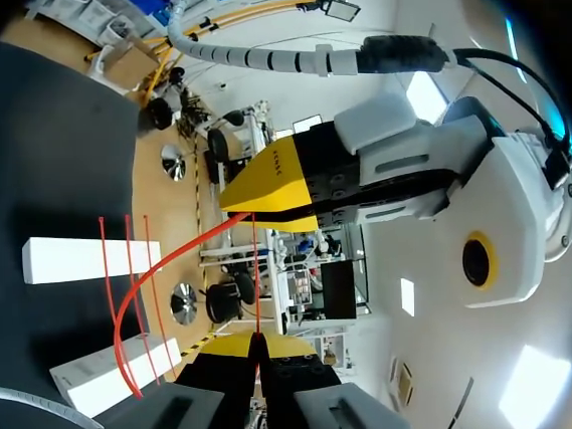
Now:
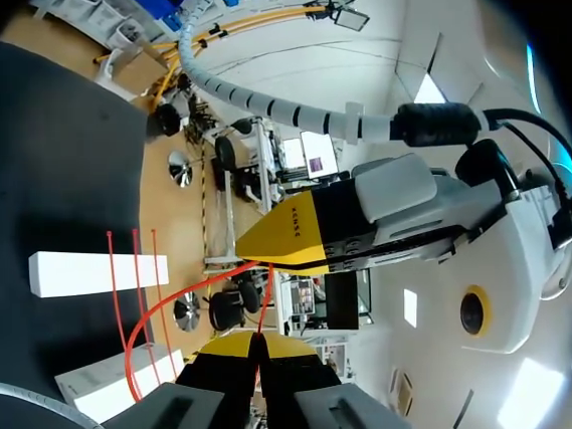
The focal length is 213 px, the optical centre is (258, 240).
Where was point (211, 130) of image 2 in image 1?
[203, 123]
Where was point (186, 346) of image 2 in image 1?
[183, 338]
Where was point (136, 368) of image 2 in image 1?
[130, 357]
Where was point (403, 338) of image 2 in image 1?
[401, 327]
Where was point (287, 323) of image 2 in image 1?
[284, 313]
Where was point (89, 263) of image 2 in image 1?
[82, 249]
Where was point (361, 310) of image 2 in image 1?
[358, 301]
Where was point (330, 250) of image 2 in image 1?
[314, 188]
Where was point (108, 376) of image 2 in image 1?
[102, 366]
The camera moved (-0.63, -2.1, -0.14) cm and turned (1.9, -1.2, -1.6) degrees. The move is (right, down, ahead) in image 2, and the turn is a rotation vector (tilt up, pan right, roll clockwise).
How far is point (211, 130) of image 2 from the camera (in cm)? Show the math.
Same point in image 1: (203, 123)
Lens distortion: too large to triangulate
Estimated depth ≈ 222.8 cm
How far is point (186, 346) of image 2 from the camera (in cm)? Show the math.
Same point in image 1: (183, 338)
Lens distortion: too large to triangulate
Estimated depth ≈ 160.7 cm
